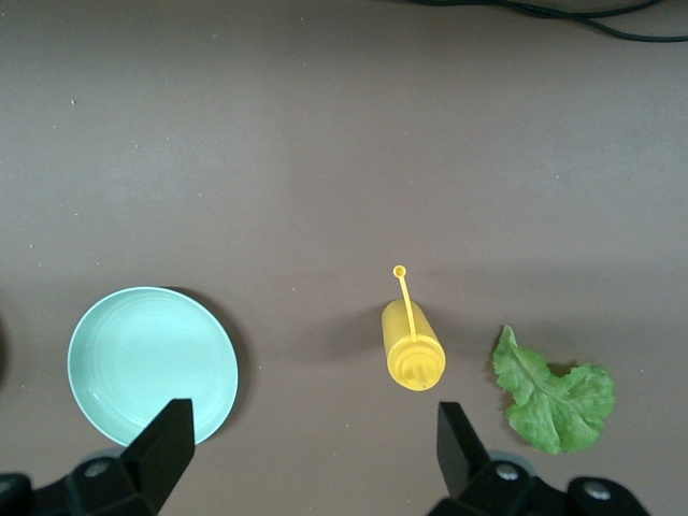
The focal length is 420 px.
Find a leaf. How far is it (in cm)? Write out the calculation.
Position in the image: (560, 413)
Edge pixels: (498, 376), (603, 422)
Apparent size = sqrt((603 - 498)^2 + (422 - 376)^2) = 115 px
Real size ≈ 12.9 cm
Depth = focal length * real size / apparent size = 420 * 12.9 / 115 = 47.1 cm
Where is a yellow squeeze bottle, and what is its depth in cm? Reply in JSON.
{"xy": [416, 360], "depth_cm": 32.9}
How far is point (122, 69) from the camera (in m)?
0.458
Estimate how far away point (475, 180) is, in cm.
45.5
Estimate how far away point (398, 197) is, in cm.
46.1
